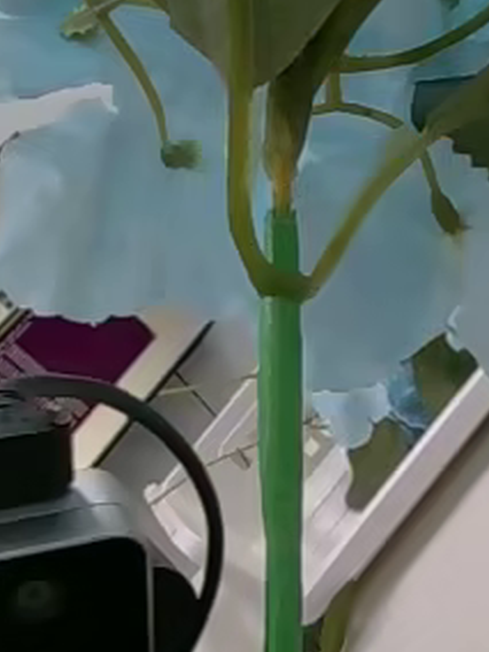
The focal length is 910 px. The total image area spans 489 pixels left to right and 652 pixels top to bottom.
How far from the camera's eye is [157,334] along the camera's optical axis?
2.188 m

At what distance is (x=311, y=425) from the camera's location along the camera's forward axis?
0.840 metres

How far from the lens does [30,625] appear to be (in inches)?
6.31

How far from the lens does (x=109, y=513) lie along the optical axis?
6.54 inches

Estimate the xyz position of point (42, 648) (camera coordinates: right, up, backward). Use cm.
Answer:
(-3.8, -6.1, -16.4)

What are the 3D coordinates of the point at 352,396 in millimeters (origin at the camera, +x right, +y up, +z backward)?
(80, -53, -667)

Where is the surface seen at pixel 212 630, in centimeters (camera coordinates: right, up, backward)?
(-2.9, -27.6, -79.0)

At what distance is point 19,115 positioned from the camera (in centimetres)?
228.4

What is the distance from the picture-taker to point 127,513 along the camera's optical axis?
0.168 metres

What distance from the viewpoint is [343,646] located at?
0.568 metres

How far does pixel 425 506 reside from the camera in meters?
0.622

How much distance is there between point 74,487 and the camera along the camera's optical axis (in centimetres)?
17.2
